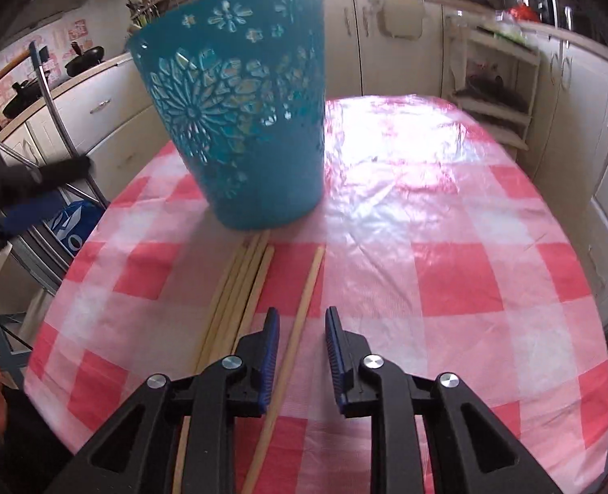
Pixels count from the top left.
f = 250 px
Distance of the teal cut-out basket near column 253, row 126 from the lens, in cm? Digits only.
12.0

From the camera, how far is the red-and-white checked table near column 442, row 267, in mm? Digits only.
140

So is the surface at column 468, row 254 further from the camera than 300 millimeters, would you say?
No.

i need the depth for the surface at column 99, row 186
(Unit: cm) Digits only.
84.4

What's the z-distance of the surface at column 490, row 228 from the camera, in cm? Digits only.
15.3

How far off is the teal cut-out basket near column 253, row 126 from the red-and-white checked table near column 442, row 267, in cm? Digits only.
14.0

